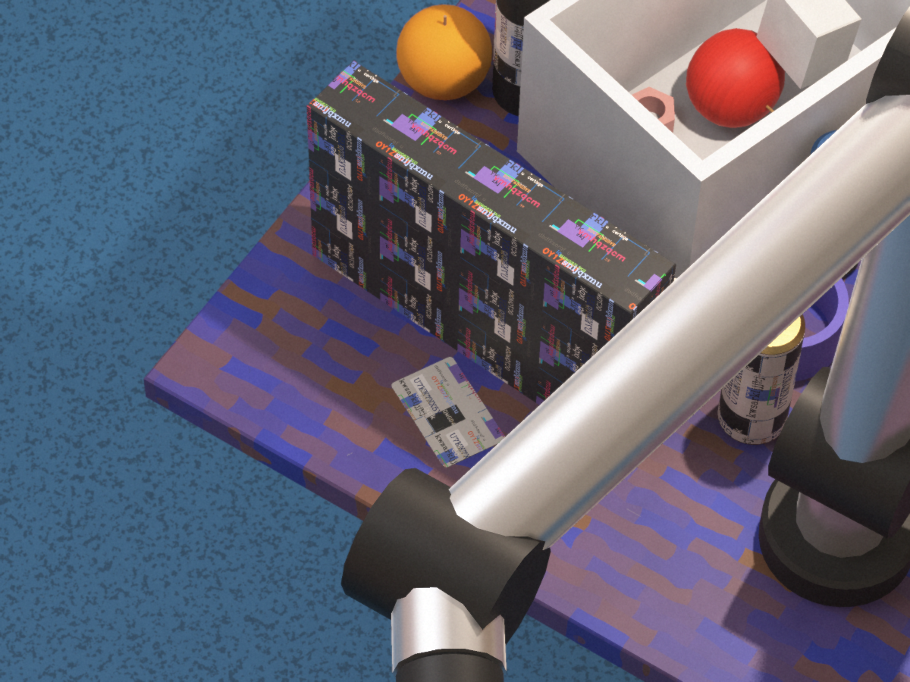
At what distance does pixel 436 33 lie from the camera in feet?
8.10

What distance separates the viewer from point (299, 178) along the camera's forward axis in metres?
3.58

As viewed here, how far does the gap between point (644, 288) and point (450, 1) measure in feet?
5.23

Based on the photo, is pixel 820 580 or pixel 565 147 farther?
pixel 565 147

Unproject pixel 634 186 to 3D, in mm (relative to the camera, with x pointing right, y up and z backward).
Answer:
(137, 119, -2360)

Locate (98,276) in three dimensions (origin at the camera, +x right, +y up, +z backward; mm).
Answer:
(-404, 74, -3501)

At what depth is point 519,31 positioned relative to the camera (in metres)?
2.42

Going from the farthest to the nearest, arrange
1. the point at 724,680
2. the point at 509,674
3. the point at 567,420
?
the point at 509,674, the point at 724,680, the point at 567,420

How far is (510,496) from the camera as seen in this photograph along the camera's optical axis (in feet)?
6.11

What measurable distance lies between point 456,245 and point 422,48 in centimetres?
25.7

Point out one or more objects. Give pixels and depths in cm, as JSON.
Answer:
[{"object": "card", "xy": [448, 411], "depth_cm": 235.5}, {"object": "block", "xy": [808, 36], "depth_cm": 239.6}]

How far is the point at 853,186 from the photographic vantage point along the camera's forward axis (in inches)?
73.57

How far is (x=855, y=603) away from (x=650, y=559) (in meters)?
0.15

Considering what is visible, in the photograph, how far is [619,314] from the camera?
2187mm

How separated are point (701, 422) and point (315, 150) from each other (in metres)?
0.36

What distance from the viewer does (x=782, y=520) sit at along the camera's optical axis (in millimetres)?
2268

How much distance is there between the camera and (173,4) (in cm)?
372.0

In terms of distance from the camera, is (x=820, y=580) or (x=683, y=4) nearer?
(x=820, y=580)
